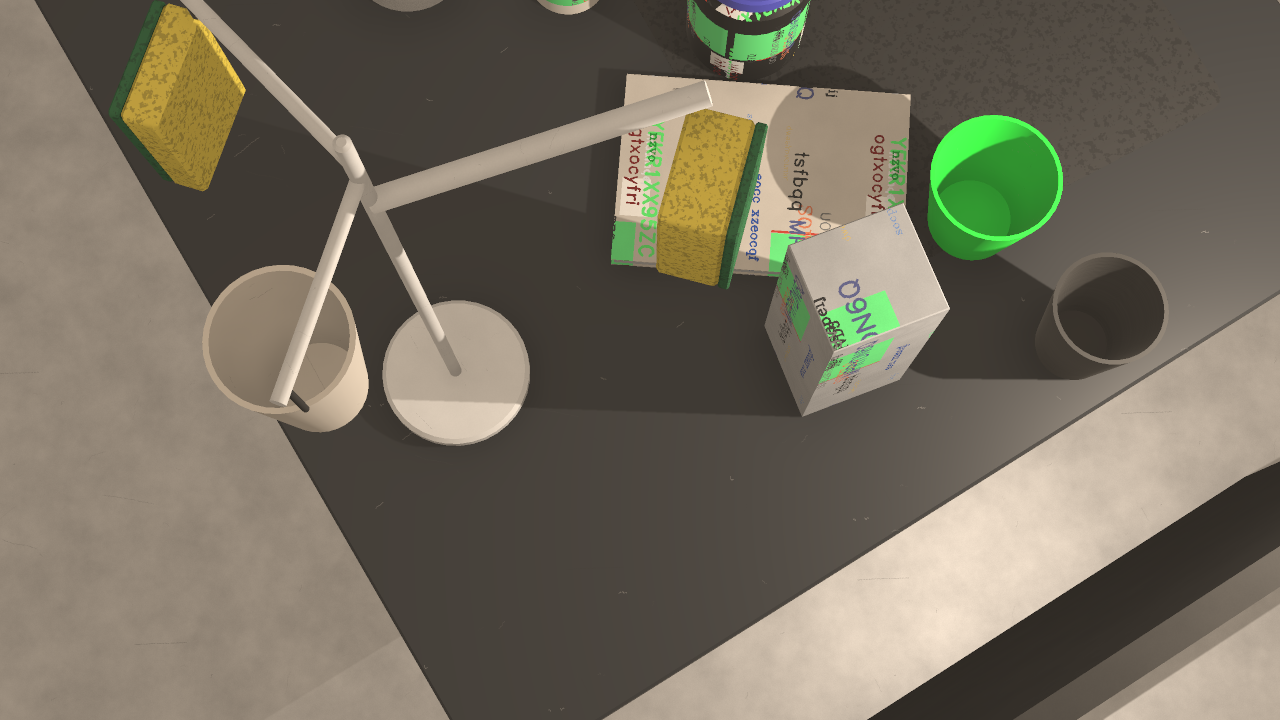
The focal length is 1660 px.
lens-to-surface at 885,109 distance:
122 cm.
the cup seen at 263,340 to the surface at 322,411 dist:
7 cm.
camera depth of the cup seen at 263,340:
87 cm.
the sponge seen at 177,96 depth from viewpoint:
81 cm.
the surface at 322,411-to-surface at 1046,344 depth gap:
32 cm.
measured depth of the surface at 437,49:
125 cm.
the surface at 557,0 distance from lens:
123 cm.
closer to camera (the surface at 825,213 vs the surface at 60,114):
The surface at 825,213.
